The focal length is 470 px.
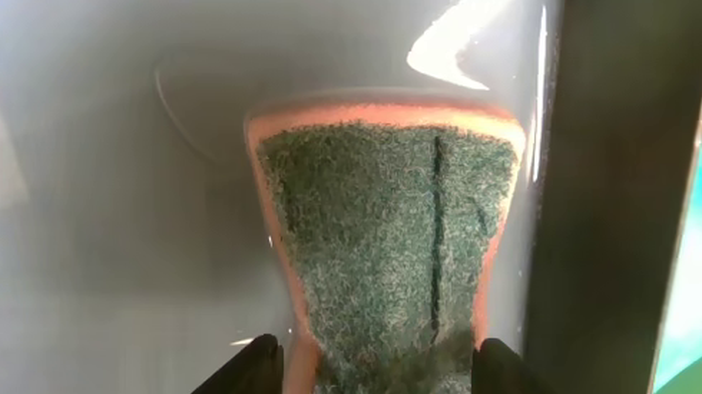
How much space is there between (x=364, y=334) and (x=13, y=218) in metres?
0.078

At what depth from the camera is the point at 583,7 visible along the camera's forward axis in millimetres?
90

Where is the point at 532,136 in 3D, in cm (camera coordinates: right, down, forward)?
(4.1, -1.4, 10.3)

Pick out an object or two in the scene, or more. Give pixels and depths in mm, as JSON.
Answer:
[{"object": "green-and-orange sponge", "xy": [386, 238], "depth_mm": 81}]

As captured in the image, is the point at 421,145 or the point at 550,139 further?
the point at 550,139

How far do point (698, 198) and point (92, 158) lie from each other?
0.468 ft

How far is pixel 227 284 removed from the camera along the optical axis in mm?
108

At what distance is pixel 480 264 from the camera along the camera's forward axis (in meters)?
0.087

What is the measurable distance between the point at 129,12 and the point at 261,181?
45mm

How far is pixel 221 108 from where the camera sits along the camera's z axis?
0.324 ft

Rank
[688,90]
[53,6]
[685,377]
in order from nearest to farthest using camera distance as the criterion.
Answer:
[688,90]
[53,6]
[685,377]

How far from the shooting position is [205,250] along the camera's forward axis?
0.106 metres

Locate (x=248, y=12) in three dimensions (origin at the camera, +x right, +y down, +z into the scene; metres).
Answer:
(-0.020, -0.037, 0.095)

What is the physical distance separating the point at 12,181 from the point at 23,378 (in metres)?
0.047

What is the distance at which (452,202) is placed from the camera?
81 mm

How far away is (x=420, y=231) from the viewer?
81 mm

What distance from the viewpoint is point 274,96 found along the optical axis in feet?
0.324
